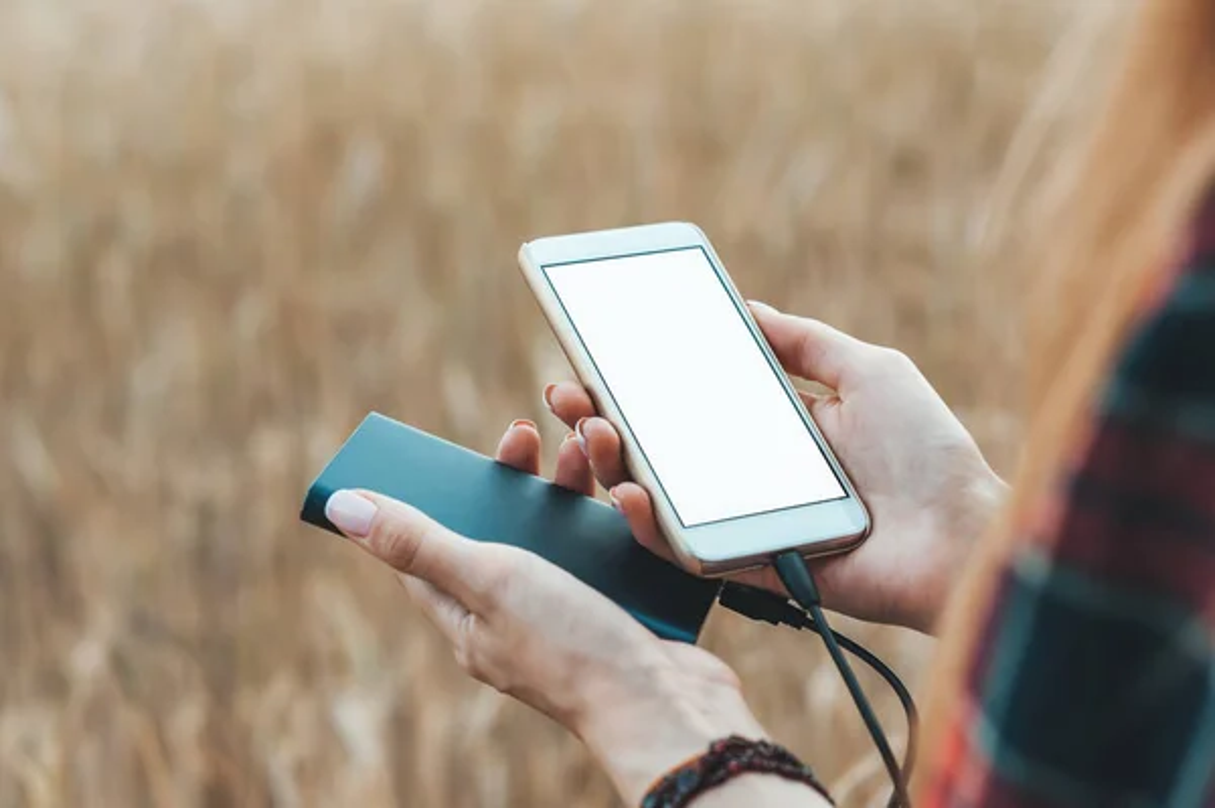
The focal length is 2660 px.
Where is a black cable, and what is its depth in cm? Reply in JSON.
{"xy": [802, 620], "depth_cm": 83.9}
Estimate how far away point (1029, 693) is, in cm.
55.4
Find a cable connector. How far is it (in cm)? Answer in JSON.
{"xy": [760, 606], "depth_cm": 84.5}
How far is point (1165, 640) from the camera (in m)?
0.542
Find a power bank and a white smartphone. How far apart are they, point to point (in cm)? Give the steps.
Power bank: at (515, 519), depth ≈ 86.1 cm
White smartphone: at (693, 397), depth ≈ 88.0 cm
Gap in the image plane ≈ 7.0 cm
Depth gap = 88.0 − 86.1 = 1.9 cm
Distance = √(gap in the image plane² + depth gap²) = √(7.0² + 1.9²) = 7.3 cm
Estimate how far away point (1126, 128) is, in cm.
57.3
